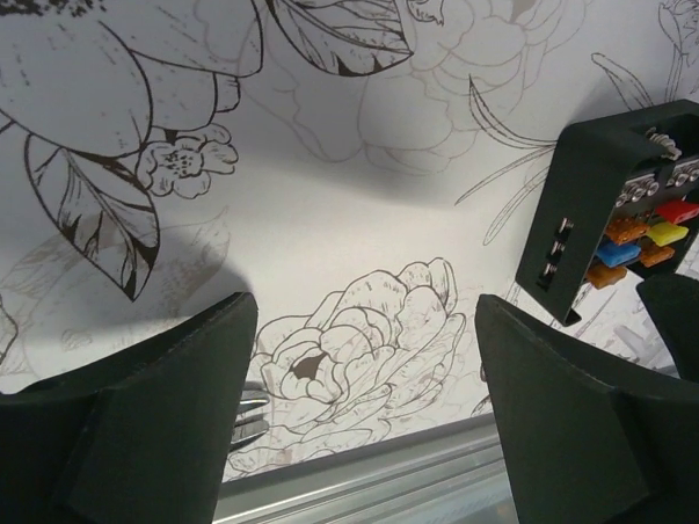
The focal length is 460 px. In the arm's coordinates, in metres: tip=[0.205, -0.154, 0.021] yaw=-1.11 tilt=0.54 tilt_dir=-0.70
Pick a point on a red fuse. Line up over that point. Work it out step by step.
Red fuse: pixel (677, 211)
Where the gripper would land: (326, 270)
Error right in the image ≈ 0.157 m
Error up in the image ≈ -0.006 m, after correcting for the viewing angle (in raw pixels, the point is above the landing spot)
Image right, in the arm's axes = (cos(yaw), sin(yaw)) = (cos(-1.11), sin(-1.11)) = (0.445, -0.896)
Image up, in the arm's axes = (-sin(yaw), cos(yaw)) = (0.896, 0.445)
Move = error right × image right + error up × image up = 0.157 × (0.445, -0.896) + (-0.006) × (0.896, 0.445) = (0.064, -0.143) m
Goal = tip + move = (0.205, -0.154) + (0.064, -0.143) = (0.269, -0.297) m
Distance to move = √(0.064² + (-0.143)²) = 0.157 m
Lined up to begin with (within 0.02 m)? 0.157 ≥ 0.02, so no
